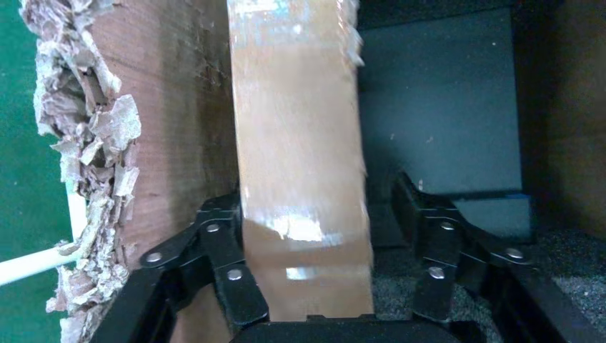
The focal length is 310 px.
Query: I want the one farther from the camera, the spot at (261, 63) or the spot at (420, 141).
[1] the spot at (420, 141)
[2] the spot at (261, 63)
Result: [1]
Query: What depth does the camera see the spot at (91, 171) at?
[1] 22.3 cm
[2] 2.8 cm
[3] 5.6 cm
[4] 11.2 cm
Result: [4]
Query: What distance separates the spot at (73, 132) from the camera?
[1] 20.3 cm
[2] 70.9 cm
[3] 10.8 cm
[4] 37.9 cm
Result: [3]
